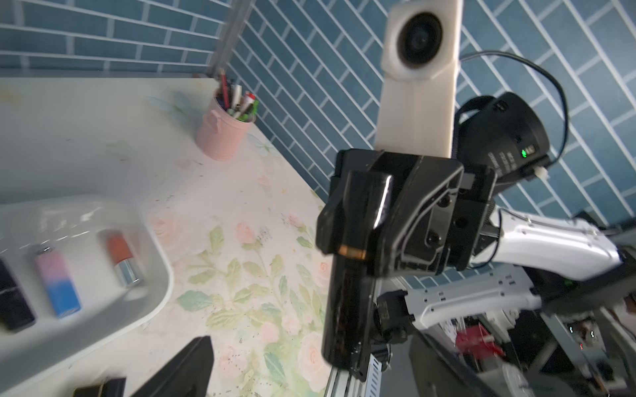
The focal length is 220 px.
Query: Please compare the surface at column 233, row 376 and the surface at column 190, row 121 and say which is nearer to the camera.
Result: It's the surface at column 233, row 376.
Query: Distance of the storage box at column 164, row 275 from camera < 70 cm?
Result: yes
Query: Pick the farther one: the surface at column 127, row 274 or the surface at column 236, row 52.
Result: Farther: the surface at column 236, row 52
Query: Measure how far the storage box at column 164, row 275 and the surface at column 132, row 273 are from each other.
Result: Somewhere around 6.7 cm.
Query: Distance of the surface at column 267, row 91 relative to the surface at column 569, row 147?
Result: Around 74.9 cm.
